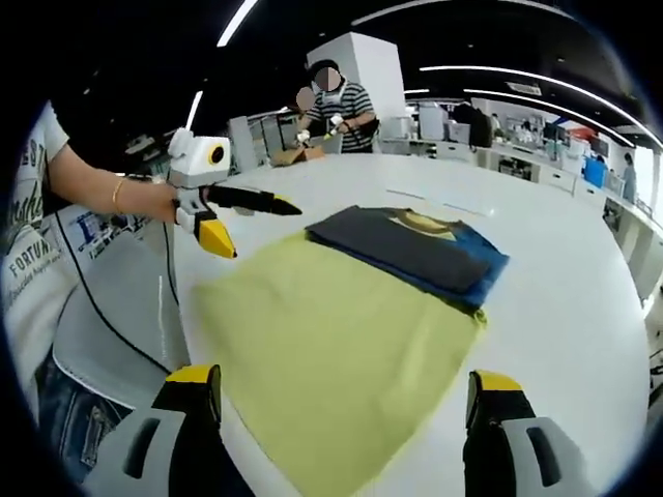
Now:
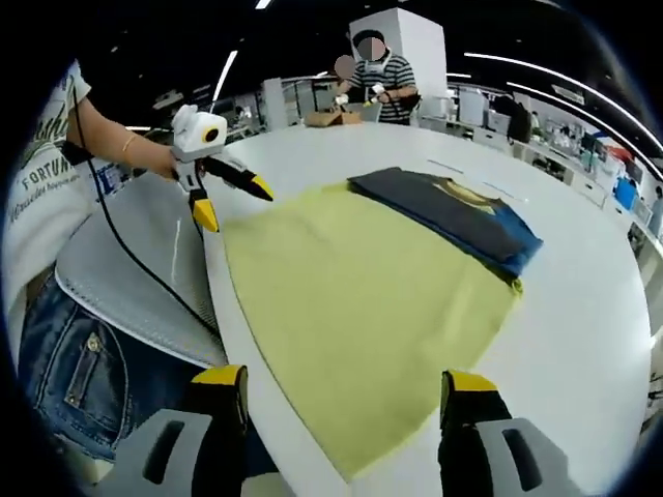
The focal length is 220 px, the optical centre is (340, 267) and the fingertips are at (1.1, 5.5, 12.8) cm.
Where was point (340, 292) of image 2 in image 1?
[300, 352]
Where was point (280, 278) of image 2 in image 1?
[246, 343]
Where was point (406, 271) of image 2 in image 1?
[362, 323]
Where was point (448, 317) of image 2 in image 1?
[406, 363]
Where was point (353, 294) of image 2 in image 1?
[313, 353]
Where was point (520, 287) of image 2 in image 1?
[483, 317]
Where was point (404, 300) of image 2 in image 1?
[361, 353]
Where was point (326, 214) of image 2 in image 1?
[286, 270]
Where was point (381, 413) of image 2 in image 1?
[348, 461]
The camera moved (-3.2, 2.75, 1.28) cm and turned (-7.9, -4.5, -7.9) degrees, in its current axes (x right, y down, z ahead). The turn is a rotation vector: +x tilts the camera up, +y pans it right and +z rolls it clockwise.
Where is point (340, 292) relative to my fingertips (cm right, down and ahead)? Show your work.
Match in image 1: (300, 352)
Lens distortion: too large to triangulate
Estimated depth ≈ 20.8 cm
Right of the camera = (x − centre x) × depth / focal length = (340 − 340) × 20.8 / 220 = 0.0 cm
Down from the camera = (y − centre y) × depth / focal length = (292 − 267) × 20.8 / 220 = 2.4 cm
From the fingertips = (right, down, depth) − fingertips = (0.0, 2.4, 20.8) − (1.1, 5.5, 12.8) = (-1.1, -3.1, 8.0) cm
Between the fingers? no
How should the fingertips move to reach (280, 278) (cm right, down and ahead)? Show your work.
Match in image 1: (246, 343)
Lens distortion: too large to triangulate
Estimated depth ≈ 23.3 cm
Right of the camera ≈ -6.6 cm
Down from the camera ≈ 1.1 cm
From the fingertips = (right, down, depth) − fingertips = (-6.6, 1.1, 23.3) − (1.1, 5.5, 12.8) = (-7.7, -4.4, 10.5) cm
Between the fingers? no
